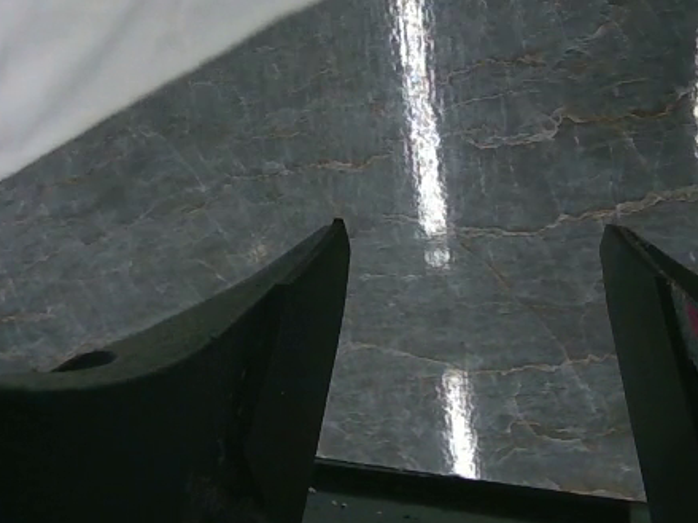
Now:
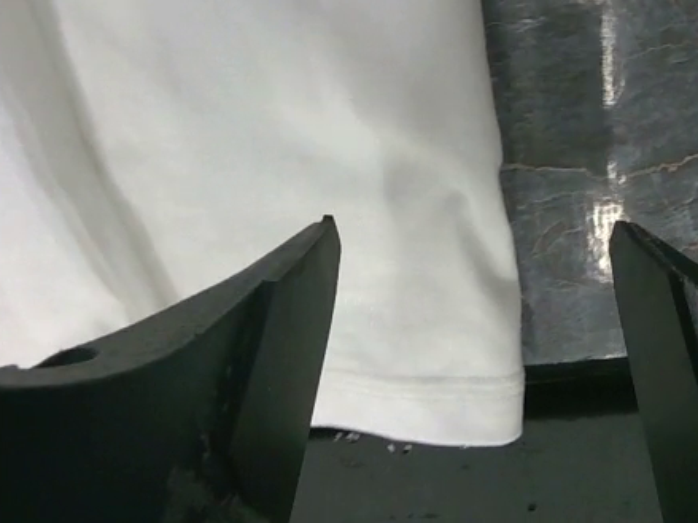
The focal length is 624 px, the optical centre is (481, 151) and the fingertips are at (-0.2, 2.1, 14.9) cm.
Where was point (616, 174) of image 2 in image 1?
[468, 370]
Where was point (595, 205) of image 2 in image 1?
[456, 386]
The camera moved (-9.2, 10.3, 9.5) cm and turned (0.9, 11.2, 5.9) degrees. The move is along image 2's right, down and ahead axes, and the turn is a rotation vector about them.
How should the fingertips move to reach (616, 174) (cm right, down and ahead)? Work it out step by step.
In image 1: (468, 370)
Lens distortion: small
With the camera's turn undone = (468, 370) rotated by (-0.9, -11.2, -5.9) degrees = (368, 392)
Disparity in x = 368 − 616 = -248 px
Pixels from centre = 368 − 481 = -113 px
Depth = (focal length × move right − pixels from centre × move ahead) / disparity = (624 × (-9.2) − (-113) × 9.5) / (-248) = (-5740.8 − (-1073.5)) / (-248) = -4667.3 / (-248) = 18.8 cm
Right of the camera = (x − centre x) × depth / focal length = (616 − 481) × 18.8 / 624 = 4.1 cm
Down from the camera = (y − centre y) × depth / focal length = (174 − 151) × 18.8 / 624 = 0.7 cm
From the fingertips = (right, down, depth) − fingertips = (4.1, 0.7, 18.8) − (-0.2, 2.1, 14.9) = (4.3, -1.4, 3.9) cm
Between the fingers? no
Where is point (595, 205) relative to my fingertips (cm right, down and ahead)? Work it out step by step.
In image 1: (456, 386)
Lens distortion: small
With the camera's turn undone = (456, 386) rotated by (-0.9, -11.2, -5.9) degrees = (357, 411)
Disparity in x = 357 − 595 = -238 px
Pixels from centre = 357 − 481 = -124 px
Depth = (focal length × move right − pixels from centre × move ahead) / disparity = (624 × (-9.2) − (-124) × 9.5) / (-238) = (-5740.8 − (-1178)) / (-238) = -4562.8 / (-238) = 19.2 cm
Right of the camera = (x − centre x) × depth / focal length = (595 − 481) × 19.2 / 624 = 3.5 cm
Down from the camera = (y − centre y) × depth / focal length = (205 − 151) × 19.2 / 624 = 1.7 cm
From the fingertips = (right, down, depth) − fingertips = (3.5, 1.7, 19.2) − (-0.2, 2.1, 14.9) = (3.7, -0.4, 4.3) cm
Between the fingers? no
